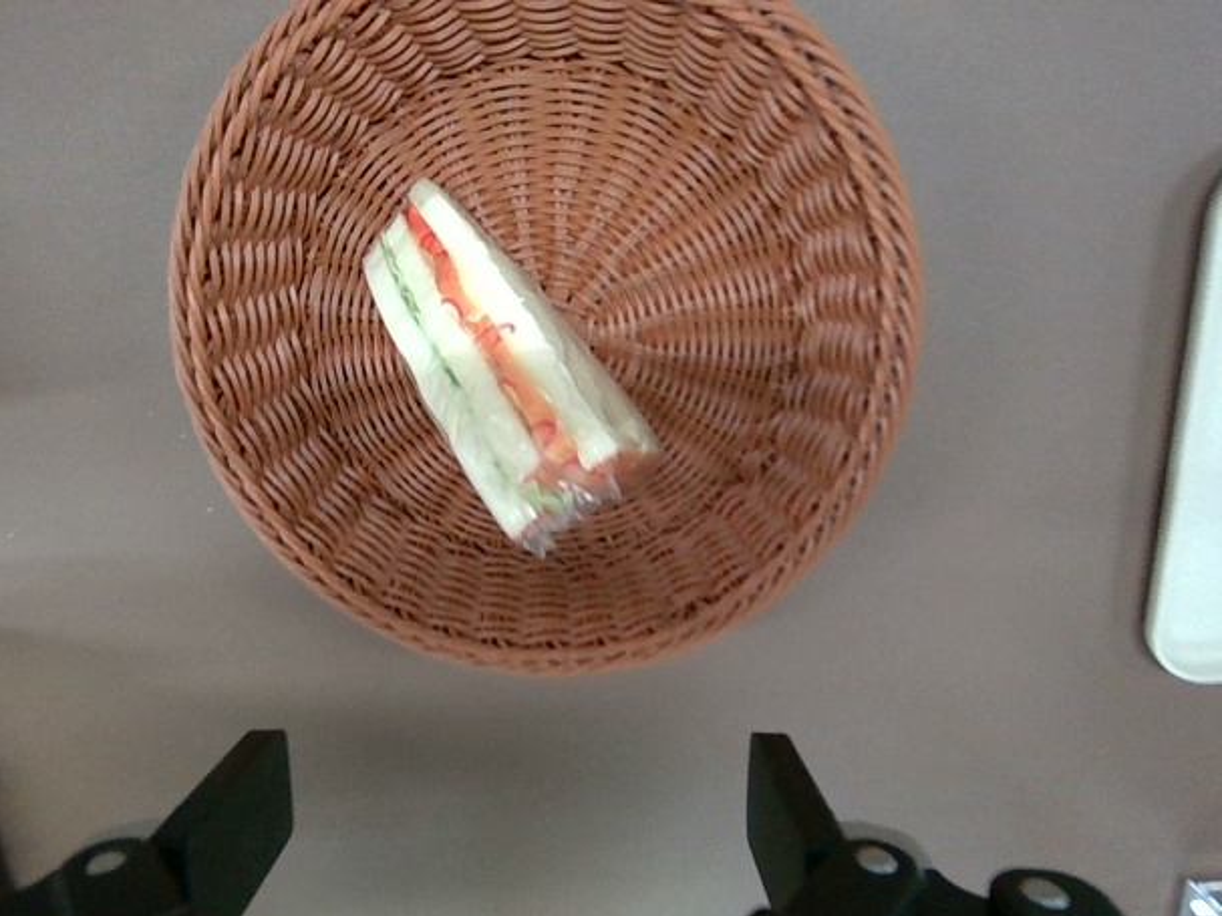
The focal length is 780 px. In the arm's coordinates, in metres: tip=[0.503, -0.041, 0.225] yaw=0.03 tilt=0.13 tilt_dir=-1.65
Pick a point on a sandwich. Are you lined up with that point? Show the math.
Sandwich: pixel (498, 375)
Spot straight below the gripper: (561, 465)
Gap right in the picture ≈ -0.017 m
Gap up in the picture ≈ 0.059 m
Picture right, in the arm's axes = (cos(yaw), sin(yaw)) = (cos(0.03), sin(0.03)) = (1.000, 0.030)
Picture up, in the arm's axes = (-sin(yaw), cos(yaw)) = (-0.030, 1.000)
Move = gap right * picture right + gap up * picture up = -0.017 * (1.000, 0.030) + 0.059 * (-0.030, 1.000) = (-0.019, 0.058) m
Goal = tip + move = (0.503, -0.041) + (-0.019, 0.058) = (0.484, 0.017) m
Distance to move = sqrt((-0.019)^2 + 0.058^2) = 0.061 m
Lined up (within 0.02 m)? 0.061 >= 0.02, so no
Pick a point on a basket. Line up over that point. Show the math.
Basket: pixel (739, 304)
Spot straight below the gripper: (561, 465)
Gap right in the picture ≈ 0.079 m
Gap up in the picture ≈ 0.076 m
Picture right, in the arm's axes = (cos(yaw), sin(yaw)) = (cos(0.03), sin(0.03)) = (1.000, 0.030)
Picture up, in the arm's axes = (-sin(yaw), cos(yaw)) = (-0.030, 1.000)
Move = gap right * picture right + gap up * picture up = 0.079 * (1.000, 0.030) + 0.076 * (-0.030, 1.000) = (0.077, 0.078) m
Goal = tip + move = (0.503, -0.041) + (0.077, 0.078) = (0.580, 0.037) m
Distance to move = sqrt(0.077^2 + 0.078^2) = 0.110 m
Already lined up (within 0.02 m)? 0.110 >= 0.02, so no
